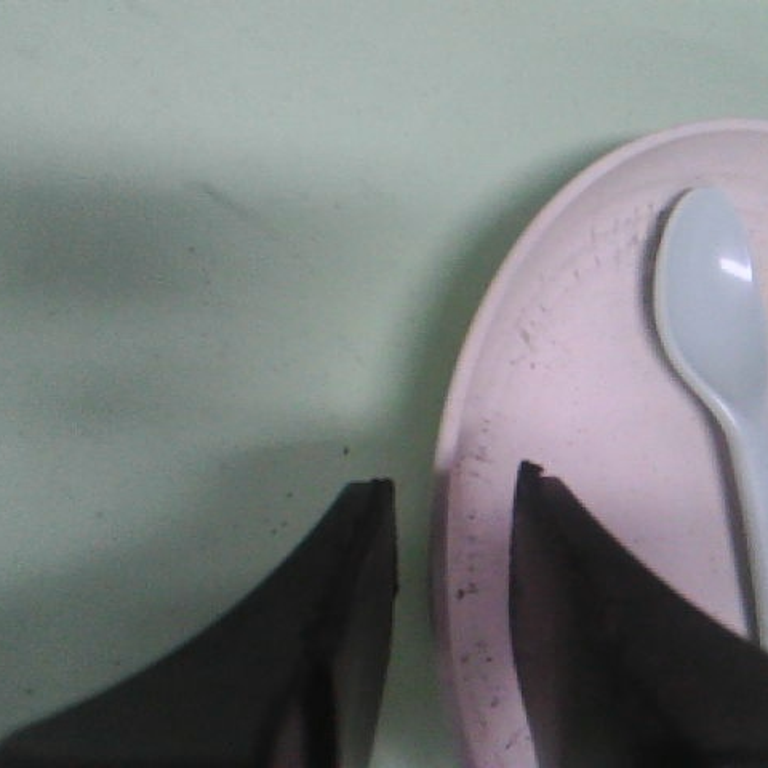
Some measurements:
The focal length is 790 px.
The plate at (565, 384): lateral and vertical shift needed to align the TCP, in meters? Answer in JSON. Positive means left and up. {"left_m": -0.025, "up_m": 0.006}
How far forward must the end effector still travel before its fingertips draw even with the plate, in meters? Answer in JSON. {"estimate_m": 0.058}
